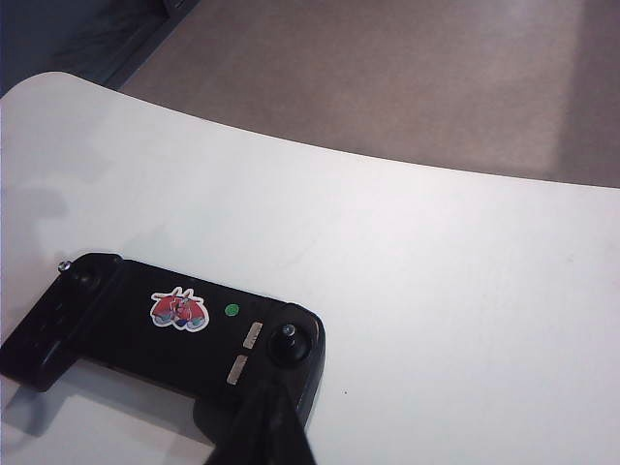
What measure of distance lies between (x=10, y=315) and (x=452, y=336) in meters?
0.36

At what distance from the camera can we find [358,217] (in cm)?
38.6

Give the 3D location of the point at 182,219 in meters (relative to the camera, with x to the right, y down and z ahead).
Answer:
(-0.122, -0.011, 0.404)

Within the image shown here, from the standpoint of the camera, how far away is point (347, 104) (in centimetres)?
152.3

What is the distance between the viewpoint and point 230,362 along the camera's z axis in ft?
0.96

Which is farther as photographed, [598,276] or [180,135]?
[180,135]

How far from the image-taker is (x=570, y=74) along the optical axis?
1473 mm

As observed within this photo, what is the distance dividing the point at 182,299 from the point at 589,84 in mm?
1581

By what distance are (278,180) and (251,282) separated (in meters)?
0.11

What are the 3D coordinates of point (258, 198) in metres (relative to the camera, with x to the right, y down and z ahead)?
(-0.053, -0.031, 0.408)

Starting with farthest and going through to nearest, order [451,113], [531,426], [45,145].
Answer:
[451,113] → [45,145] → [531,426]

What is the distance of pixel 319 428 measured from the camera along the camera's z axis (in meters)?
0.30

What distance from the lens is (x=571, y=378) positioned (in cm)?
29.8

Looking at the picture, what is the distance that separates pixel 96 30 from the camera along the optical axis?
1671 mm

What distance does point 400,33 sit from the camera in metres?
1.69

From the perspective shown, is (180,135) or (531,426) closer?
(531,426)

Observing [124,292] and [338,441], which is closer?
[338,441]

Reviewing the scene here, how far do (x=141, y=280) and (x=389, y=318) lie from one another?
0.19m

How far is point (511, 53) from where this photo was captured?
1.56 meters

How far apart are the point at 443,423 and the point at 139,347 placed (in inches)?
8.32

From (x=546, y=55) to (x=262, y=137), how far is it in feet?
4.83

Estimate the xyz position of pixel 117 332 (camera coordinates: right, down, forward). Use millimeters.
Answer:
(-140, 72, 313)

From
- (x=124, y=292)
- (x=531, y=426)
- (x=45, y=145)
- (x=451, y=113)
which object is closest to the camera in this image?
(x=531, y=426)
